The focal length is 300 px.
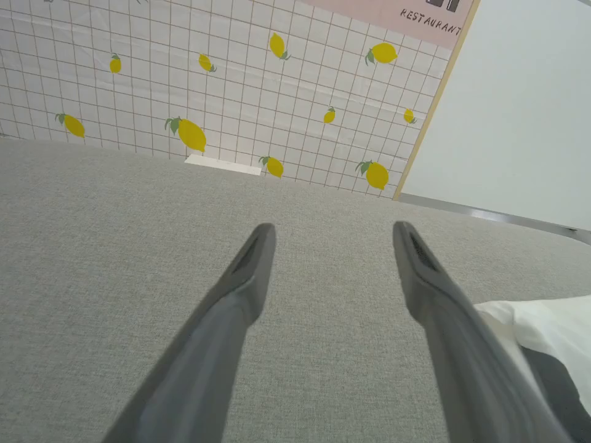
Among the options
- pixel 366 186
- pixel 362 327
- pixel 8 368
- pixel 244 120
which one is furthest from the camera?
pixel 366 186

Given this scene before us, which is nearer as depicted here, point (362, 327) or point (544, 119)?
point (362, 327)

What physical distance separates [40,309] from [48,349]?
0.04 m

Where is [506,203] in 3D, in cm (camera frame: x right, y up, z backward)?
(92.0, 7.6, -122.8)

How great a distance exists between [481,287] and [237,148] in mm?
806

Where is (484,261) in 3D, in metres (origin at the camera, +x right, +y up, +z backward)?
(0.248, -0.053, -0.375)

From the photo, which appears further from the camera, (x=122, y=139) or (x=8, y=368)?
(x=122, y=139)

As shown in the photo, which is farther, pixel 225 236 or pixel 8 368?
pixel 225 236

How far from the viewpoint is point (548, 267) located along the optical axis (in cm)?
40.0

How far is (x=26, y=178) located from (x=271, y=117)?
65.0cm

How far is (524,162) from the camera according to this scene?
1118 millimetres

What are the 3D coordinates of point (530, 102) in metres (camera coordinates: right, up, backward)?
(0.852, 0.433, -0.989)

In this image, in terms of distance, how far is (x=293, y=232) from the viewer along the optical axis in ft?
1.15

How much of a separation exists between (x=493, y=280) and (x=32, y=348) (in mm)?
431

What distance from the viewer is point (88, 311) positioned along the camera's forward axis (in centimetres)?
23.0

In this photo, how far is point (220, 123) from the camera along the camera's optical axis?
91.8 cm

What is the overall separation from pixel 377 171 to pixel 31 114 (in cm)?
107.3

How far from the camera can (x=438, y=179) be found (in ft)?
3.84

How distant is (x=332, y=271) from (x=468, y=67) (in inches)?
39.56

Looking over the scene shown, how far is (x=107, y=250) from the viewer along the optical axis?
0.919 ft

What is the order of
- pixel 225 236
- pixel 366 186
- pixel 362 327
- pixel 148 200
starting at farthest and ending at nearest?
1. pixel 366 186
2. pixel 148 200
3. pixel 225 236
4. pixel 362 327

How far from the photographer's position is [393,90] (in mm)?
840

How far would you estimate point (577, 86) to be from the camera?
949 millimetres
